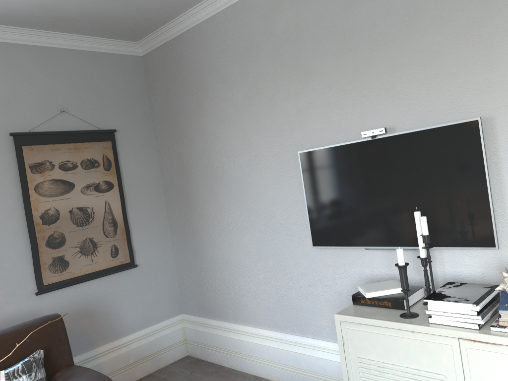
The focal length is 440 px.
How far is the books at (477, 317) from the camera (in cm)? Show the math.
Edge pixels: (425, 312), (499, 296)
Physical span ≈ 31.6 cm
Span in the image = √((499 − 425)² + (312 − 296)²) = 76 px
Distance = focal length × physical span / span in the image = 440 × 31.6 / 76 = 182.9 cm
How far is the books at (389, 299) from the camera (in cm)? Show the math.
Edge pixels: (352, 303), (425, 295)
Physical span ≈ 36.1 cm
Span in the image = √((425 − 352)² + (303 − 295)²) = 73 px
Distance = focal length × physical span / span in the image = 440 × 36.1 / 73 = 217.6 cm
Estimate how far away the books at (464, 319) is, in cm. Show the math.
Edge pixels: (431, 317), (498, 306)
Physical span ≈ 28.0 cm
Span in the image = √((498 − 431)² + (317 − 306)²) = 68 px
Distance = focal length × physical span / span in the image = 440 × 28.0 / 68 = 181.2 cm
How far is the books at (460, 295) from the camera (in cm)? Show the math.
Edge pixels: (424, 299), (497, 285)
Physical span ≈ 31.0 cm
Span in the image = √((497 − 424)² + (299 − 285)²) = 74 px
Distance = focal length × physical span / span in the image = 440 × 31.0 / 74 = 184.3 cm
